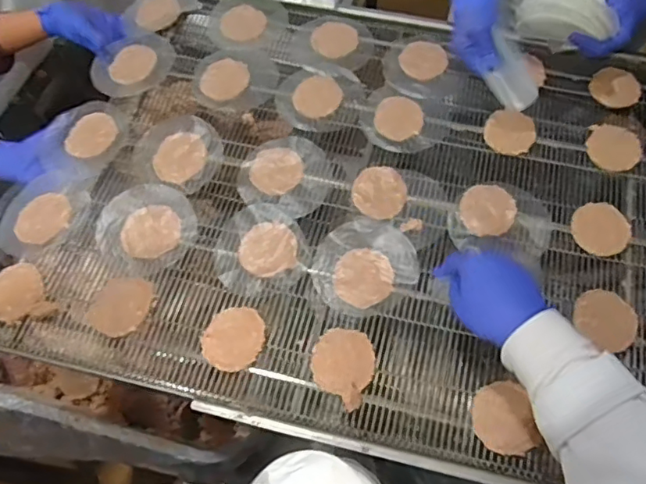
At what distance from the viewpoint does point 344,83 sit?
2.563 feet

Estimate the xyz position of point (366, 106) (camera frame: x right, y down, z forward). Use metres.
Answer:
(0.062, -0.191, 0.755)

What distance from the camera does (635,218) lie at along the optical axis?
25.53 inches

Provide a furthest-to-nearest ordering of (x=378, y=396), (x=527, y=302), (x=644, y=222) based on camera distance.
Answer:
(x=644, y=222) → (x=378, y=396) → (x=527, y=302)

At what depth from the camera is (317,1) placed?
3.922 feet

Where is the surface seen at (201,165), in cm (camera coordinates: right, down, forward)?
(-16.2, -10.2, 73.6)

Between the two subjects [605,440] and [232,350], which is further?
[232,350]

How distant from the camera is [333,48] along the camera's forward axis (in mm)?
814

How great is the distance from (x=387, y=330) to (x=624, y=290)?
0.286 metres

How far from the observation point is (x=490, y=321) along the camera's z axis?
49.3 centimetres

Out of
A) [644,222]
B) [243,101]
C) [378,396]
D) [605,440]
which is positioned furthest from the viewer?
[243,101]

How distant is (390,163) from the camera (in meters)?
0.722

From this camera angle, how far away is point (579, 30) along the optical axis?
0.692 meters

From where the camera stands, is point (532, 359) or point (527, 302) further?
point (527, 302)

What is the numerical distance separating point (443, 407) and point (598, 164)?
0.395 metres

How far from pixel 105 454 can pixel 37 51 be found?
0.747 meters

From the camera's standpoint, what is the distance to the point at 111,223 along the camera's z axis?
70.5 centimetres

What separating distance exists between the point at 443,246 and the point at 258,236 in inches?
9.03

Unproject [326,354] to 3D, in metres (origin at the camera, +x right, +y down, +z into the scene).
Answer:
(0.004, 0.126, 0.600)

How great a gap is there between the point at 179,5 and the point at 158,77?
14.9 cm

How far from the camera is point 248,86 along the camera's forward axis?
790 mm

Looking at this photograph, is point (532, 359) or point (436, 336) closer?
point (532, 359)

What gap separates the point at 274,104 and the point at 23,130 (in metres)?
0.572
